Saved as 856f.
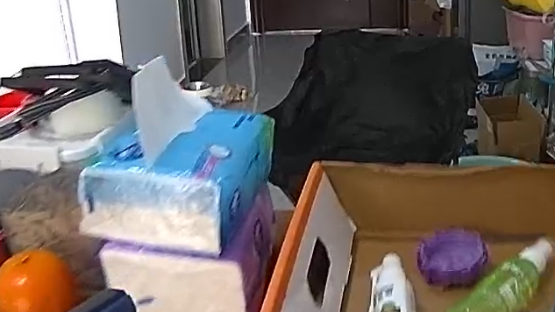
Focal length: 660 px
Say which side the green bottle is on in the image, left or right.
right

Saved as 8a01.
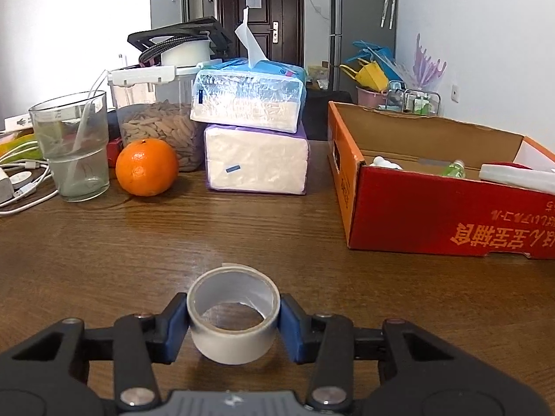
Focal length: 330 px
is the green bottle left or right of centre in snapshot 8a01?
right

